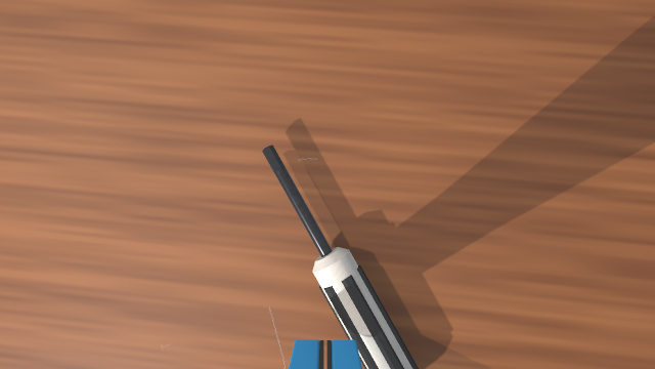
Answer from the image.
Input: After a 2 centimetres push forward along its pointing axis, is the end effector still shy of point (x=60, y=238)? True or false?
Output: True.
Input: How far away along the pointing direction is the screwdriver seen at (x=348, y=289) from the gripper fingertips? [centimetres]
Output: 1.2 centimetres.
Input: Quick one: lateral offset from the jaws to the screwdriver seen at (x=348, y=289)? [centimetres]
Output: 0.8 centimetres to the right.
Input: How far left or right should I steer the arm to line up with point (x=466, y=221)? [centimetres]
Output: 5.7 centimetres to the right.
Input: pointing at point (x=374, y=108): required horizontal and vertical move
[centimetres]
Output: 2.0 centimetres to the right, 8.0 centimetres up.
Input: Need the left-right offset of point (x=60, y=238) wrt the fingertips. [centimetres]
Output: 11.4 centimetres to the left.
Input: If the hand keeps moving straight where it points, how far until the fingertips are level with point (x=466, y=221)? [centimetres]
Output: 3.2 centimetres.
